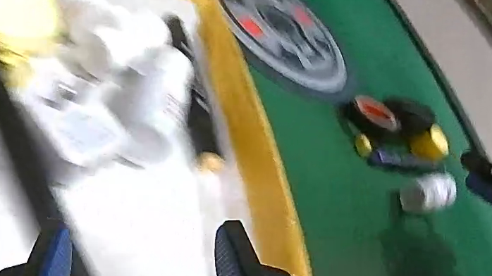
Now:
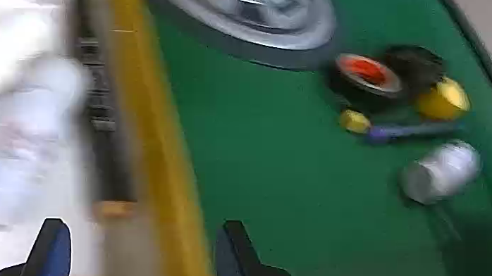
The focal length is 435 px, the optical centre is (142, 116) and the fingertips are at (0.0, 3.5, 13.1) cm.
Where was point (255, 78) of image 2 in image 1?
[292, 103]
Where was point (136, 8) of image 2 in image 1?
[223, 31]
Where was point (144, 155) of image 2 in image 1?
[231, 132]
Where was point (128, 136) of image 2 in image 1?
[219, 119]
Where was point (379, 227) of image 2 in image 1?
[381, 224]
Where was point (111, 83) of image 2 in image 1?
[202, 81]
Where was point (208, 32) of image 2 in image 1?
[259, 63]
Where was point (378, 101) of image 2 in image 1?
[383, 135]
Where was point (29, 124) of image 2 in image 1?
[151, 95]
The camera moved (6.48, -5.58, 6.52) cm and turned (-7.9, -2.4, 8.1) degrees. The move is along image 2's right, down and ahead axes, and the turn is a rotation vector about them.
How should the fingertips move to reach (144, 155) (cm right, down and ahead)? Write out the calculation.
Same point in image 1: (231, 132)
Lens distortion: small
Corrected for the turn = (231, 132) rotated by (7.9, 2.4, -8.1) degrees = (248, 58)
Parallax in x = 248 − 144 = 104 px
Pixels from centre = 248 − 142 = 106 px
Depth = (focal length × move right − pixels from centre × move ahead) ÷ parallax = (435 × 6.48 − 106 × 6.52) ÷ 104 = (2818.8 − 691.12) ÷ 104 = 2127.68 ÷ 104 = 20.5 cm
Right of the camera = (x − centre x) × depth ÷ focal length = (144 − 142) × 20.5 ÷ 435 = 0.1 cm
Down from the camera = (y − centre y) × depth ÷ focal length = (155 − 116) × 20.5 ÷ 435 = 1.8 cm
From the fingertips = (right, down, depth) − fingertips = (0.1, 1.8, 20.5) − (0.0, 3.5, 13.1) = (0.1, -1.7, 7.4) cm
Is that point where the fingertips would close? no
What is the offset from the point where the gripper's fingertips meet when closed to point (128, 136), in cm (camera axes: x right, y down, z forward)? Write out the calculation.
Same point in image 1: (219, 119)
Lens distortion: small
Corrected for the turn = (219, 119) rotated by (7.9, 2.4, -8.1) degrees = (234, 46)
Parallax in x = 234 − 128 = 106 px
Pixels from centre = 234 − 142 = 92 px
Depth = (focal length × move right − pixels from centre × move ahead) ÷ parallax = (435 × 6.48 − 92 × 6.52) ÷ 106 = (2818.8 − 599.84) ÷ 106 = 2218.96 ÷ 106 = 20.9 cm
Right of the camera = (x − centre x) × depth ÷ focal length = (128 − 142) × 20.9 ÷ 435 = -0.7 cm
Down from the camera = (y − centre y) × depth ÷ focal length = (136 − 116) × 20.9 ÷ 435 = 1.0 cm
From the fingertips = (right, down, depth) − fingertips = (-0.7, 1.0, 20.9) − (0.0, 3.5, 13.1) = (-0.7, -2.5, 7.8) cm
Is that point where the fingertips would close? no
